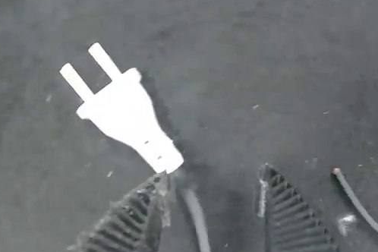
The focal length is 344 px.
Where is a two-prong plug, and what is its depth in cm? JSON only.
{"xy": [123, 118], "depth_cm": 13.3}
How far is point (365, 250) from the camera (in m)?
0.172
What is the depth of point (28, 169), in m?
0.134
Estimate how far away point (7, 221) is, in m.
0.138
